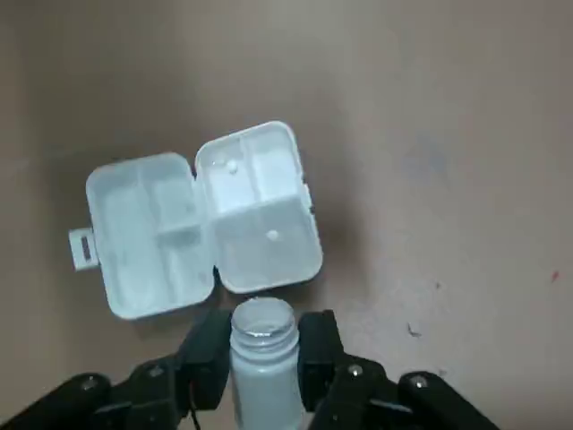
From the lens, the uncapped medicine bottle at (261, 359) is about 12 cm away.
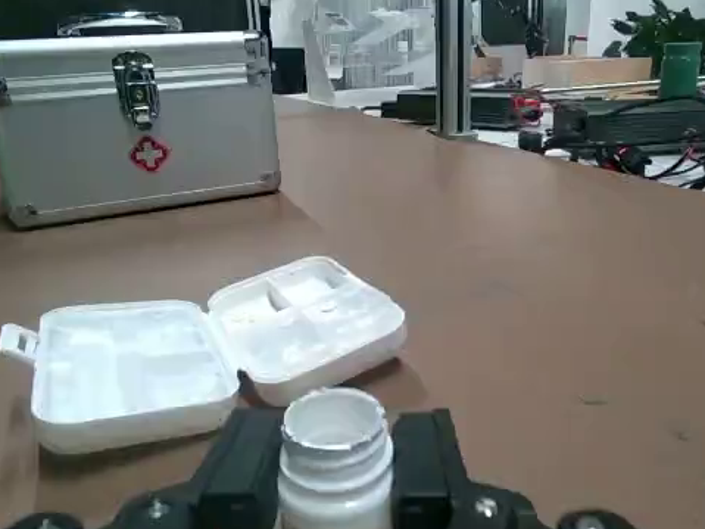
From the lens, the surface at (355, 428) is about 13 cm away.
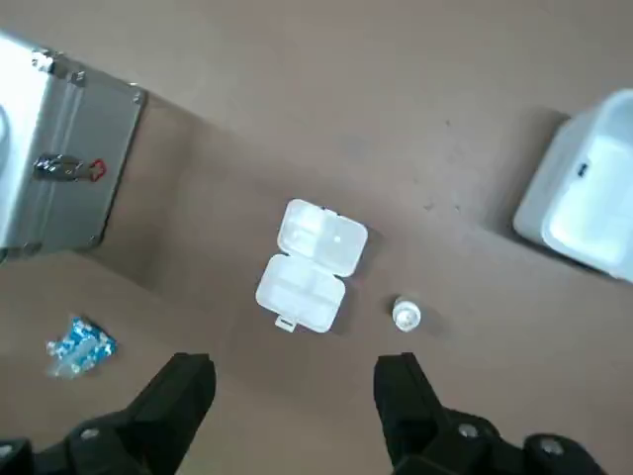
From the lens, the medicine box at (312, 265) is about 51 cm away.
